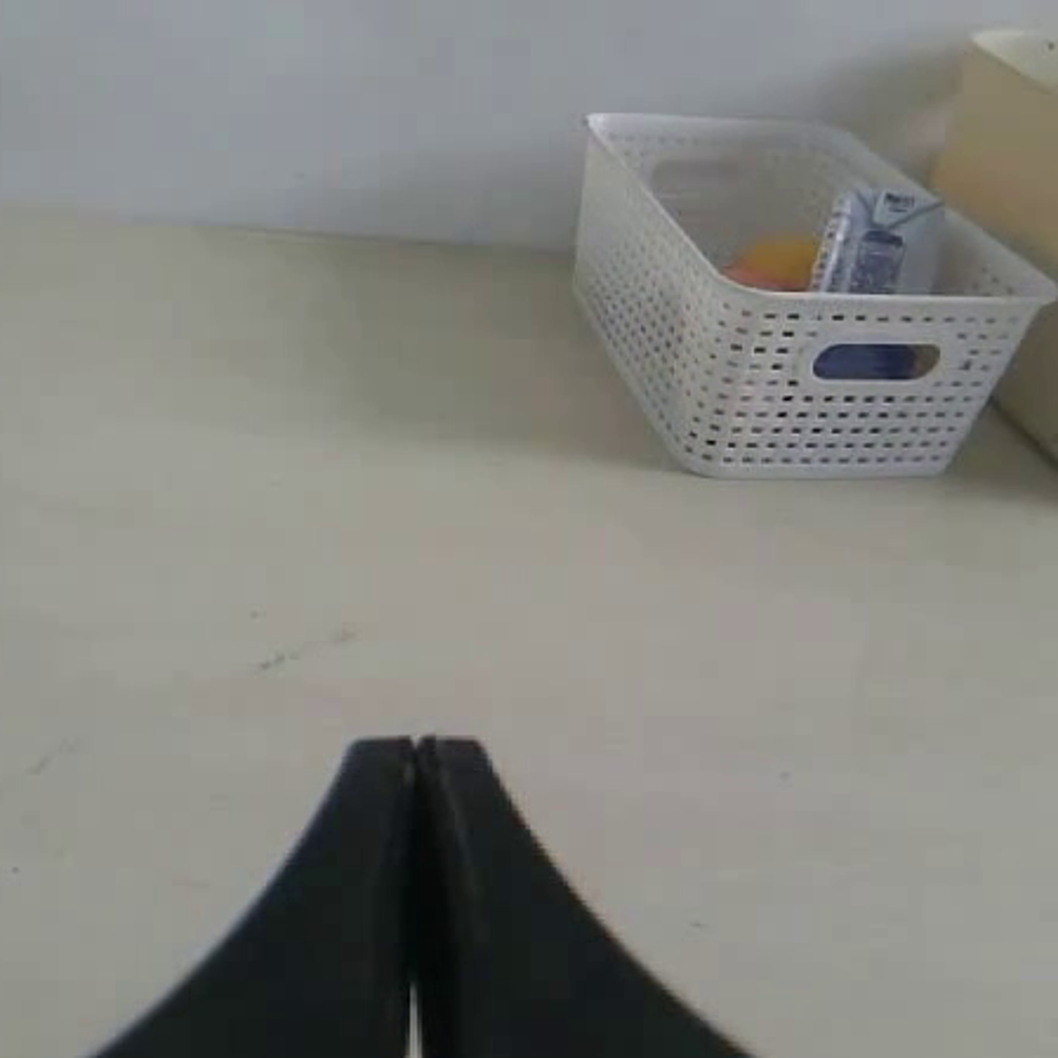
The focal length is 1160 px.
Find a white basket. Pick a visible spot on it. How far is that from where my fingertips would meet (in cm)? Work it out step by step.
Where the fingertips would meet: at (428, 822), depth ≈ 12.0 cm
White basket: at (712, 354), depth ≈ 46.1 cm
Forward = object depth - fingertip depth = 46.1 - 12.0 = 34.1 cm
Right of the fingertips ≈ 11.7 cm
Down from the fingertips ≈ -9.5 cm
Distance = sqrt(forward^2 + right^2 + down^2) = sqrt(34.1^2 + 11.7^2 + (-9.5)^2) = 37.3 cm
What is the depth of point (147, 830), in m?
0.317
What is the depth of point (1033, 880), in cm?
33.2
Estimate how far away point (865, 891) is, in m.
0.322
